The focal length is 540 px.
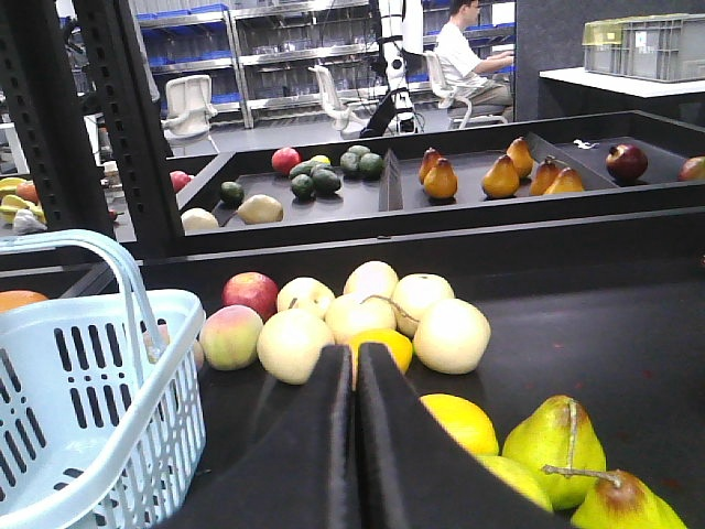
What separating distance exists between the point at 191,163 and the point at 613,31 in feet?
6.097

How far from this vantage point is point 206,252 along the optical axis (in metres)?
0.940

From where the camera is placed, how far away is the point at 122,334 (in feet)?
1.737

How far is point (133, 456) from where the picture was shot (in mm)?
366

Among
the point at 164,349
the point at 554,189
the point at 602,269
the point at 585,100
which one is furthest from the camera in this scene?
the point at 585,100

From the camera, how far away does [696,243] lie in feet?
2.675

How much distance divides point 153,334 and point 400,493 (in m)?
0.383

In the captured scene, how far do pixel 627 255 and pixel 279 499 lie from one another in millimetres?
871

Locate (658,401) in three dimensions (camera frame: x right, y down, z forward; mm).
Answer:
(299, 148, 532)

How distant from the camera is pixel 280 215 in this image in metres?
1.115

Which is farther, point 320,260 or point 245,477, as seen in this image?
point 320,260

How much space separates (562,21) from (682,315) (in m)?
2.594

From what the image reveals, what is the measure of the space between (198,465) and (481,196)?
86.0 centimetres

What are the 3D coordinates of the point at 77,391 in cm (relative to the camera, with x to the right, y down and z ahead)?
(-27.4, 14.4, 55.5)

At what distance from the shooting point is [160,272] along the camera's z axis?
2.764 feet

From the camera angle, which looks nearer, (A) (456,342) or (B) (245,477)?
(B) (245,477)

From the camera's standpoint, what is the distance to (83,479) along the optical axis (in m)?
0.295

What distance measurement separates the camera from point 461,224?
92.4cm

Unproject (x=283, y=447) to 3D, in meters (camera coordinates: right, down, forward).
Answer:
(-0.009, 0.028, 0.076)

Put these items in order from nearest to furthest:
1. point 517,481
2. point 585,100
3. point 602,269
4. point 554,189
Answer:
1. point 517,481
2. point 602,269
3. point 554,189
4. point 585,100

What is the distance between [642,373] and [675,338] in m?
0.087

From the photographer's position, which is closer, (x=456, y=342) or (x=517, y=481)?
(x=517, y=481)

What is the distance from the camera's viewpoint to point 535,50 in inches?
114.06
